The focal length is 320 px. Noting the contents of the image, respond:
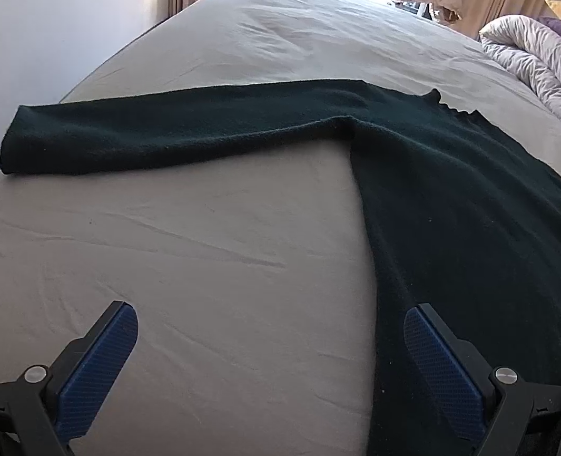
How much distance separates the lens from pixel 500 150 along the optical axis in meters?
0.422

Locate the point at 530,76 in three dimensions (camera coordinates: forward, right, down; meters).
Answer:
(0.940, 1.047, -0.603)

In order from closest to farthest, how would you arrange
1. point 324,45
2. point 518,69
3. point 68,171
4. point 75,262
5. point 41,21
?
point 75,262 → point 68,171 → point 324,45 → point 41,21 → point 518,69

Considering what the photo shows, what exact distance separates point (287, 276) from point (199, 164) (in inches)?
5.04

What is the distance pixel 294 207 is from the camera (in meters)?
0.264

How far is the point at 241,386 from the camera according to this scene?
174 mm

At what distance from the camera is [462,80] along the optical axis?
0.671 m

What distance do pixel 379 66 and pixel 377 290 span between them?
519 mm

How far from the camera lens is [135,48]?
1.381 feet

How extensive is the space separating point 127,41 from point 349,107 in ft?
5.923

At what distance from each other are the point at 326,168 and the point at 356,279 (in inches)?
4.57

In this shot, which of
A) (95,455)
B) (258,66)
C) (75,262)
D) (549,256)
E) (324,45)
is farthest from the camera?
(324,45)

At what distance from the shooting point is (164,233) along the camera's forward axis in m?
0.227

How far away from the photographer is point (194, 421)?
0.155 meters

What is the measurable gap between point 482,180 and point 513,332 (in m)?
0.201

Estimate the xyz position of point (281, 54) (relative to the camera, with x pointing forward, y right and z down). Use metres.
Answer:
(0.501, 0.003, -0.296)

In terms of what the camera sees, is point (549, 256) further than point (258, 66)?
No

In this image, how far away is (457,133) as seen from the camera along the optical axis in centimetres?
42.1

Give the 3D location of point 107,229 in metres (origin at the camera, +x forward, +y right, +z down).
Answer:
(0.219, -0.128, 0.002)

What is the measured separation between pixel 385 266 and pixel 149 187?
0.650 ft

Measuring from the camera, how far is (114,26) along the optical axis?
53.62 inches

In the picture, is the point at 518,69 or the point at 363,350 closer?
the point at 363,350
